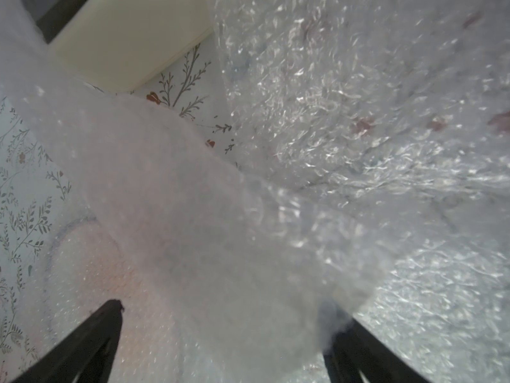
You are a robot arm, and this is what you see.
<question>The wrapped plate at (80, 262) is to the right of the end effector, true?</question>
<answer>No.</answer>
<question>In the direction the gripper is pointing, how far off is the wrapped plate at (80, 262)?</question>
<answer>114mm.</answer>
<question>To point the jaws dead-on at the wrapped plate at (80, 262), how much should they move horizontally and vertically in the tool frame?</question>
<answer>Left: 159mm / down: 84mm.</answer>
